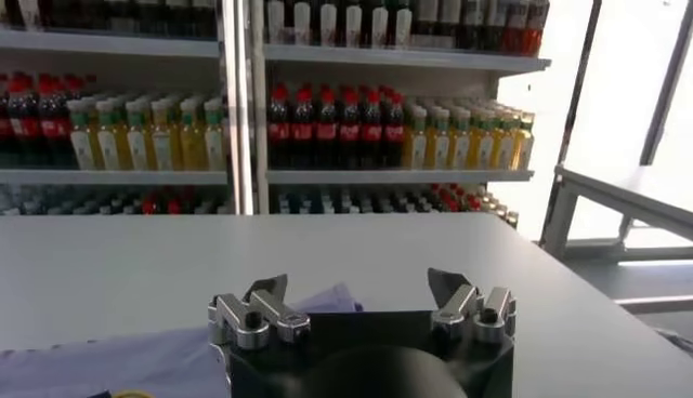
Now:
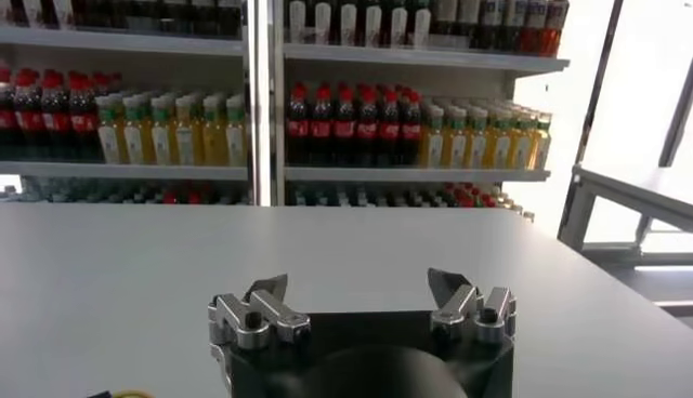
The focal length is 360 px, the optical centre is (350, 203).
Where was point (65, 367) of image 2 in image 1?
out of view
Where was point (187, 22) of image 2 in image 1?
[161, 22]
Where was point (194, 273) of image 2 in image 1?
[159, 289]
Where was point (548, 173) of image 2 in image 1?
[531, 173]
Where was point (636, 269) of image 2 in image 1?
[619, 265]
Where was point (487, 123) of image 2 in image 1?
[471, 124]
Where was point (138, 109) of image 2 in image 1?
[112, 113]
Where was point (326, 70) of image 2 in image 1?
[308, 71]
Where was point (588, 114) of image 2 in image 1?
[570, 113]
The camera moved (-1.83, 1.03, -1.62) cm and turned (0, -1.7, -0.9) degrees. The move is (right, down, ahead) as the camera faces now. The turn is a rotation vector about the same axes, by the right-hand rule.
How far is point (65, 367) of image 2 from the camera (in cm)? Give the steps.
In image 1: out of view, so can't triangulate
Estimated depth: about 27.2 cm
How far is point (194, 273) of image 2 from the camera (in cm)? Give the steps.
In image 1: (159, 289)
Lens distortion: small
Corrected for the turn = (159, 289) rotated by (0, 1.7, 0.9) degrees = (171, 285)
Disparity in x = 171 - 194 = -23 px
Pixels from centre = 171 - 350 = -179 px
Depth = (focal length * move right - pixels from centre * move ahead) / disparity = (360 * (-1.83) - (-179) * (-1.62)) / (-23) = (-658.8 - 289.98) / (-23) = -948.78 / (-23) = 41.3 cm
